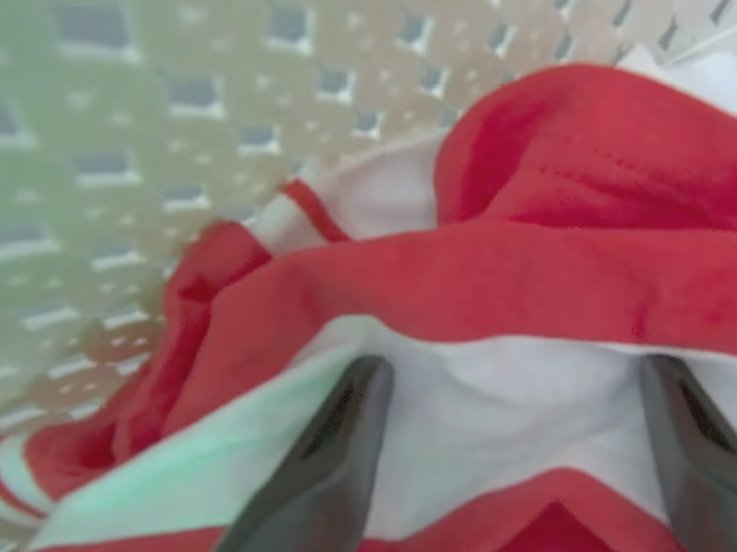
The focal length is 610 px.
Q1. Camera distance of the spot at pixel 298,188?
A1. Approx. 11.4 centimetres.

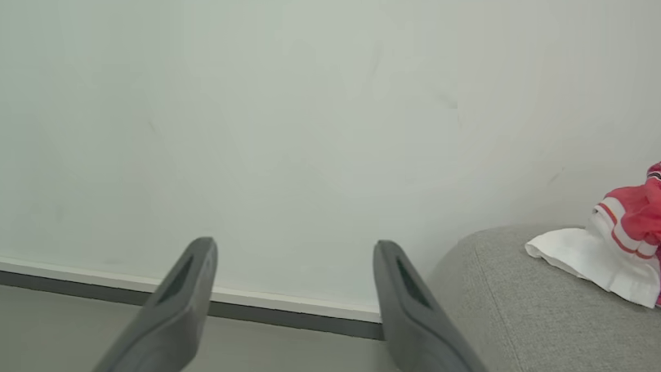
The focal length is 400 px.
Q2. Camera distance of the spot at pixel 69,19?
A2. Approx. 54.0 centimetres.

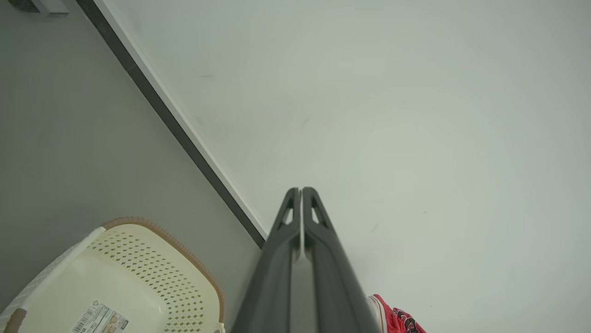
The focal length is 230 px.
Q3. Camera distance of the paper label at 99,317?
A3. Approx. 38.2 centimetres.

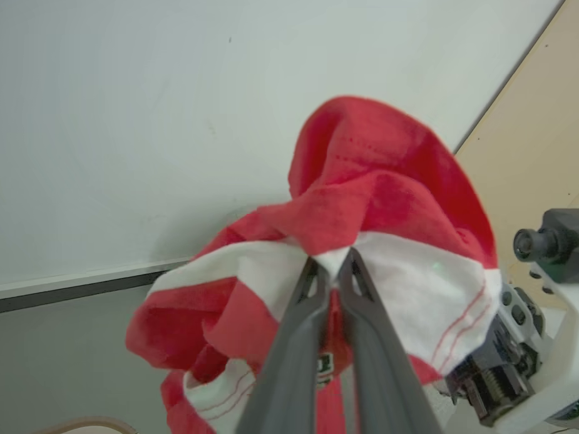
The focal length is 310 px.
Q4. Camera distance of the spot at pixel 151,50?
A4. Approx. 49.4 centimetres.

